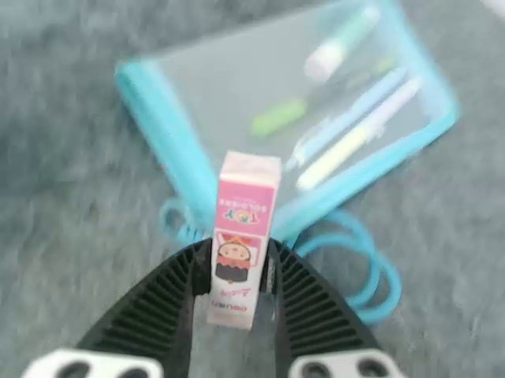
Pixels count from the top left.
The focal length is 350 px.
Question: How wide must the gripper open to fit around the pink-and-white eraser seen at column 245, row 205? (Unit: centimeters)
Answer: 1.7 cm

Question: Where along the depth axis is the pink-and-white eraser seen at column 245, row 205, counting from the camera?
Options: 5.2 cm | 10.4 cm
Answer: 10.4 cm

